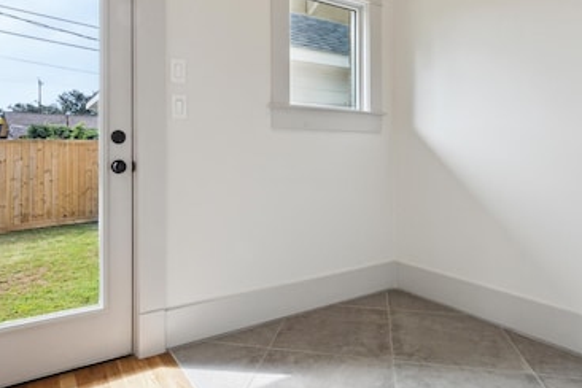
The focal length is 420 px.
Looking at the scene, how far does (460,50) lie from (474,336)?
5.41ft

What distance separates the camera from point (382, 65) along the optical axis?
2874 mm

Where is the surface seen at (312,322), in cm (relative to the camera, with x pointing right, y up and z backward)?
(12, -72, -249)

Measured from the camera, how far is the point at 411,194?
2.92 metres

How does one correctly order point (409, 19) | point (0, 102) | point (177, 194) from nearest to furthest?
point (0, 102)
point (177, 194)
point (409, 19)

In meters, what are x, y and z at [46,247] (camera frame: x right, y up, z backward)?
(-1.06, -0.22, -1.84)

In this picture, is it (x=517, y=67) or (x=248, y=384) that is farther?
(x=517, y=67)

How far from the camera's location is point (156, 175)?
2.01m

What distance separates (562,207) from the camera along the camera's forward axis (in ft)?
6.91

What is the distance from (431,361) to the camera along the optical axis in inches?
80.4

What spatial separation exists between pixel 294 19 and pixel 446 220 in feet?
5.26

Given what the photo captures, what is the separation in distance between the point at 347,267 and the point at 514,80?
153cm

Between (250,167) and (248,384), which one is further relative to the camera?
(250,167)

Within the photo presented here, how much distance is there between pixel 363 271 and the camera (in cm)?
289

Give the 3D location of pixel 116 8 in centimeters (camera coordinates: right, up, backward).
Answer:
(-82, 88, -187)

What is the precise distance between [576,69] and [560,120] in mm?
256

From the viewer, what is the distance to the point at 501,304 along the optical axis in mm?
2416

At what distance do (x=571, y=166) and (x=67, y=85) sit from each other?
95.7 inches

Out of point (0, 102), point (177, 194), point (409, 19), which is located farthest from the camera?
point (409, 19)

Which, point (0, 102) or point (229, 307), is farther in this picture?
point (229, 307)

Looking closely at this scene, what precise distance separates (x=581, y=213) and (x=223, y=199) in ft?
5.88

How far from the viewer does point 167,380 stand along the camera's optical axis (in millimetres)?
1877

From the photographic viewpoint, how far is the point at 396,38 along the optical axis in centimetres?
288
